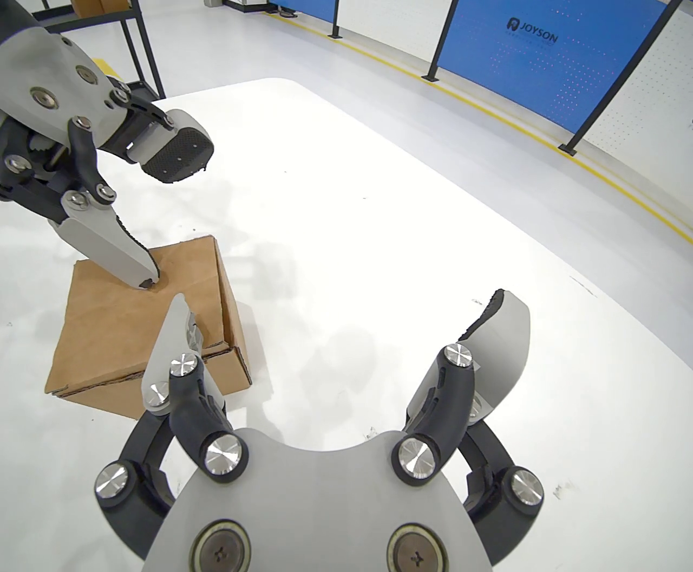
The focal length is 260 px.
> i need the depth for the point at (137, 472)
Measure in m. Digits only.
0.07
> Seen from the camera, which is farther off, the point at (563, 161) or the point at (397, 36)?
point at (397, 36)
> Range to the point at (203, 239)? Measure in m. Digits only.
0.17
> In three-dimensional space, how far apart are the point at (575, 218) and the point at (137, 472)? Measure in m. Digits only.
2.01
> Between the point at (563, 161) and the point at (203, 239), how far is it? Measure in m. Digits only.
2.48
